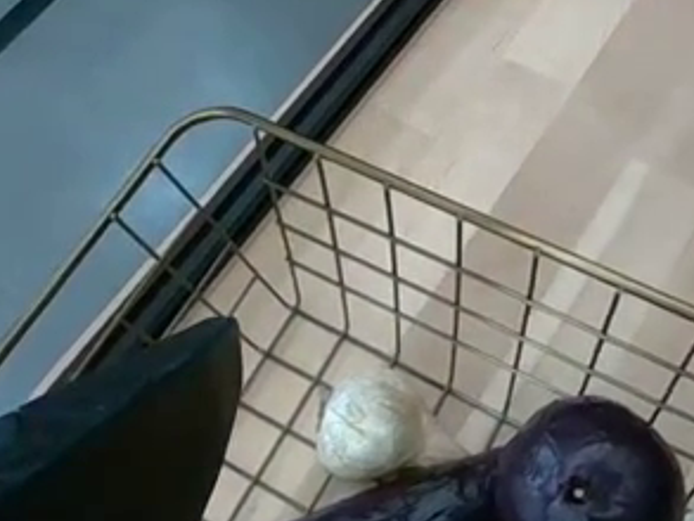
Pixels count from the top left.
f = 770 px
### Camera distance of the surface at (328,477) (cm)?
35.1

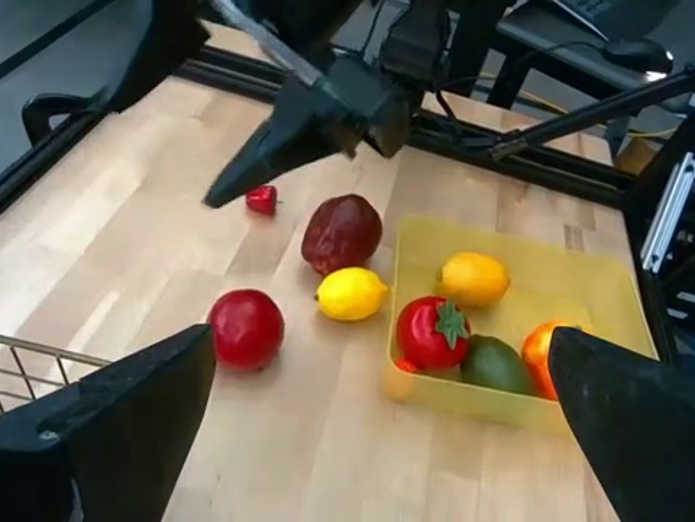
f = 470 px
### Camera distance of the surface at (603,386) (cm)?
8.9

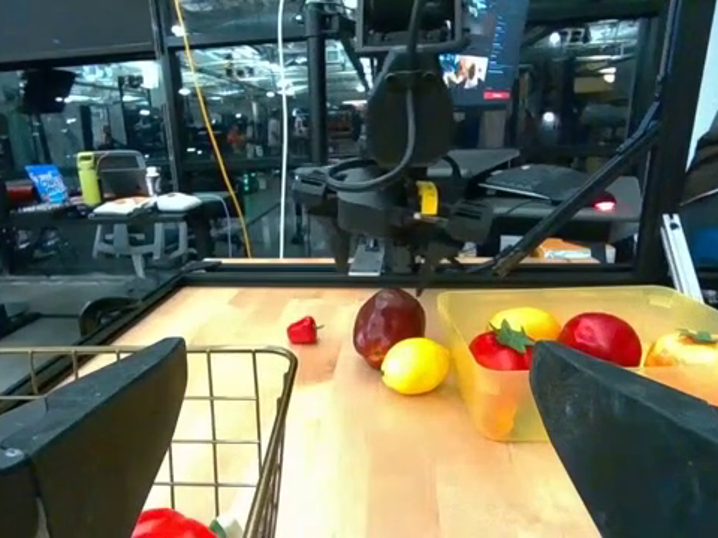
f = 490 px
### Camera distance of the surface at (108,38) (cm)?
297.2

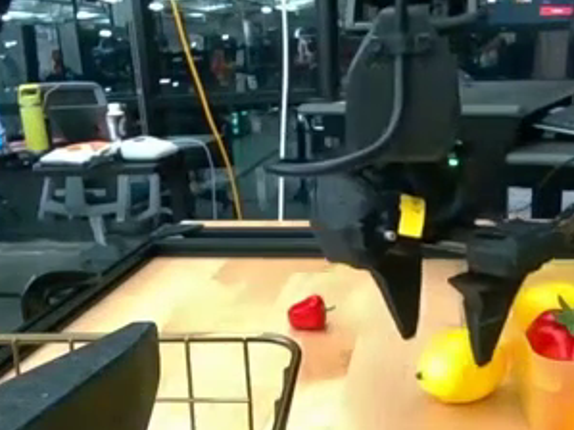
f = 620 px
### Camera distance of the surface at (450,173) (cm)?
37.4

